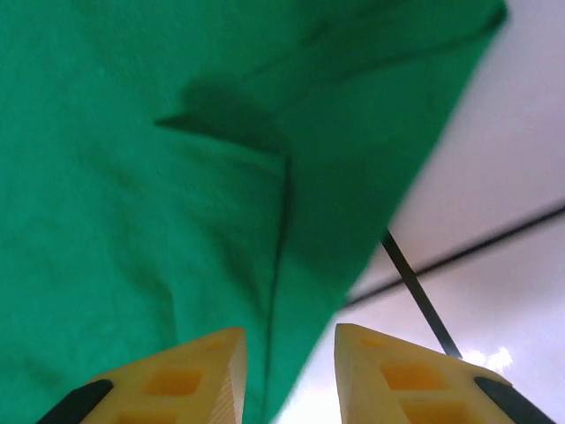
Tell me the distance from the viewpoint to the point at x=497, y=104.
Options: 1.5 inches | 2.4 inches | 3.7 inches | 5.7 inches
3.7 inches
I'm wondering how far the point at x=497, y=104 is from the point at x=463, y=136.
0.4 inches.
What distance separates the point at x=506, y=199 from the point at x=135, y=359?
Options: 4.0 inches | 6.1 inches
6.1 inches
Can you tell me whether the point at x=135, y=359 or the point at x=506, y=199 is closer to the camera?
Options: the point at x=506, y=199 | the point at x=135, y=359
the point at x=506, y=199
